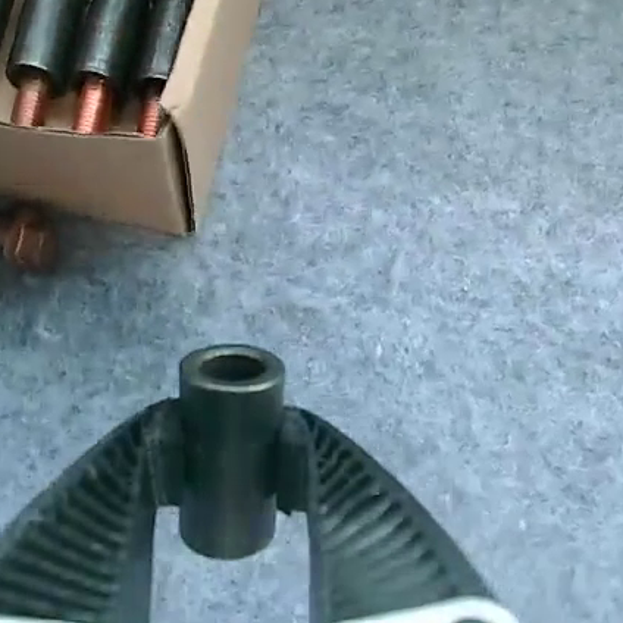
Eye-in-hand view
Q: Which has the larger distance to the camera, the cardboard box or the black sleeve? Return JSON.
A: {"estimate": "cardboard box"}
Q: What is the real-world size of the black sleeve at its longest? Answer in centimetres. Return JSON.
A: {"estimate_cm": 4.0}
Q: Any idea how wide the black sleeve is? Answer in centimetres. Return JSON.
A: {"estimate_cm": 1.7}
